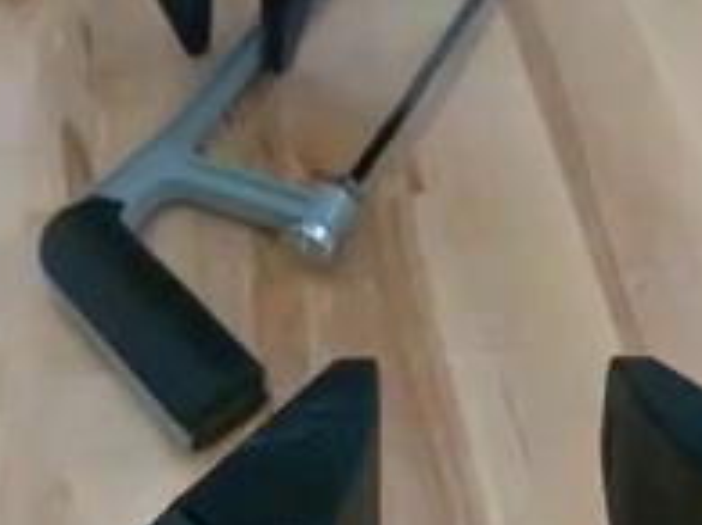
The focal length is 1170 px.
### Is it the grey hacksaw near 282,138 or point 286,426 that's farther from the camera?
The grey hacksaw near 282,138 lies farther out.

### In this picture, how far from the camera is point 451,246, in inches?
Looks like 14.3 in.

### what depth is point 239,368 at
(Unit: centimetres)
Around 32.0 cm.

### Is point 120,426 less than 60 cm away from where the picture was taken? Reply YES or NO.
YES.

